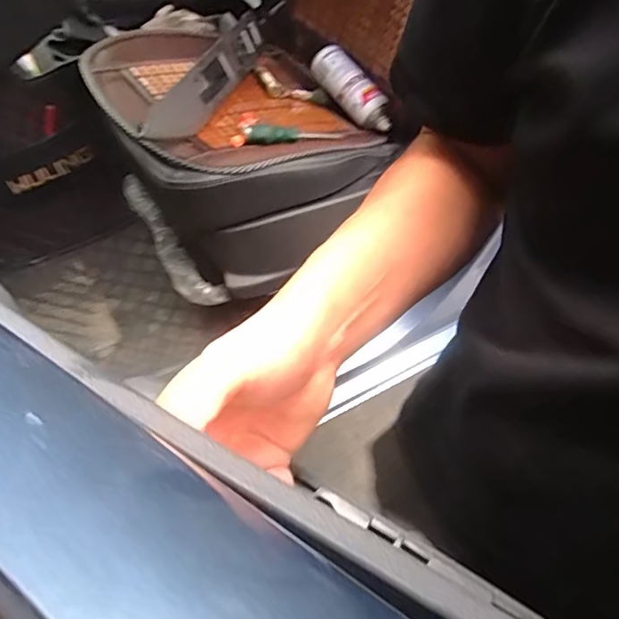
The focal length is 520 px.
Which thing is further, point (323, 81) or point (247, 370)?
point (323, 81)

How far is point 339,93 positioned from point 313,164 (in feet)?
0.845

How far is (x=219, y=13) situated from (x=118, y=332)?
0.747 metres

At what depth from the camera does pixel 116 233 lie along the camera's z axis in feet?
3.657

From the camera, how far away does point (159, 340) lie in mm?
966

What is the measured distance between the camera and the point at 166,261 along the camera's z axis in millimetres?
881

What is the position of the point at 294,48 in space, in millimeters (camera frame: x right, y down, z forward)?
(-33, -590, 1181)

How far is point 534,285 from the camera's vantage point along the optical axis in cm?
27.7

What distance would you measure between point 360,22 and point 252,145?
35.1cm

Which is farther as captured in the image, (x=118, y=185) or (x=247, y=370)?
(x=118, y=185)

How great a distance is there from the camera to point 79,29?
956 mm

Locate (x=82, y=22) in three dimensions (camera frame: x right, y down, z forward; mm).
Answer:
(-415, -523, 954)

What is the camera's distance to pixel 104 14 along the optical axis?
3.318 ft

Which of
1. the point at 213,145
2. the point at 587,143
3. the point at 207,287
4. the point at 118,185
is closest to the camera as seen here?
the point at 587,143

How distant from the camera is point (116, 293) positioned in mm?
1032

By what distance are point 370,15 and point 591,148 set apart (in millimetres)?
839

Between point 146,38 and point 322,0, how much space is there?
1.079 feet

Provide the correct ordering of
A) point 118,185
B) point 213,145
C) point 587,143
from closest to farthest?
point 587,143, point 213,145, point 118,185

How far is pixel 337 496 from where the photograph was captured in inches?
11.77

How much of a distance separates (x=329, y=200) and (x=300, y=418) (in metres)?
0.599

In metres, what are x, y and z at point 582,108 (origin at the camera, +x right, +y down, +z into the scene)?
(0.107, -0.079, 0.206)

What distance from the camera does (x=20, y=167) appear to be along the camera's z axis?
0.947m
